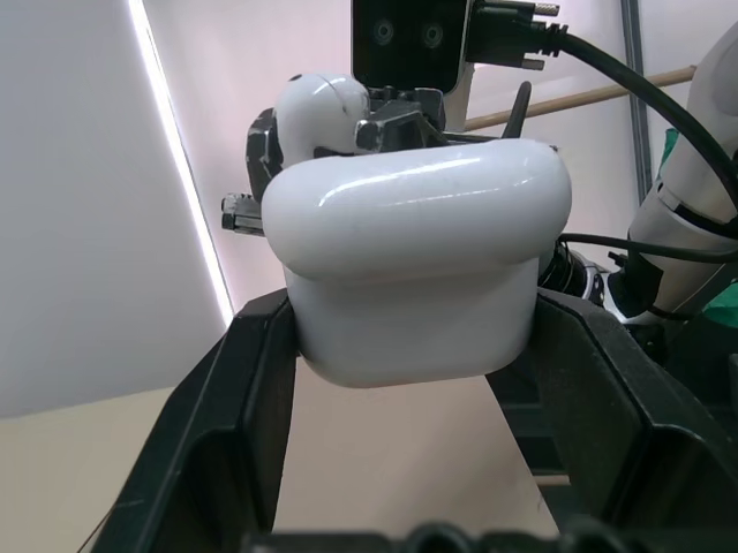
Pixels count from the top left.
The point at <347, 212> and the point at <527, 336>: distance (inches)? ~1.8 in
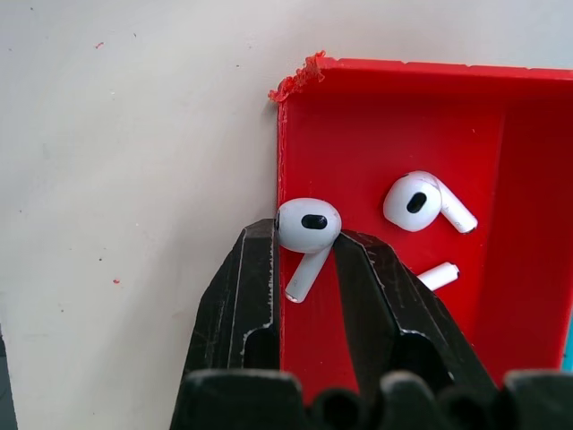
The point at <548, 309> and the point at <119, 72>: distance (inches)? ~5.3 in
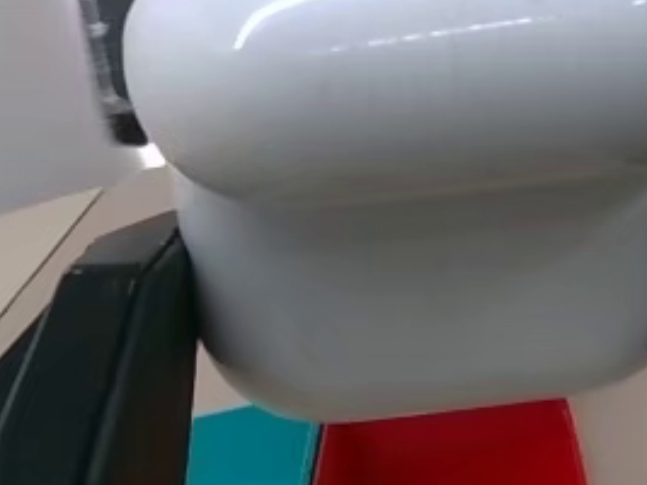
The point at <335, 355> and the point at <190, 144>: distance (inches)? ~1.2 in
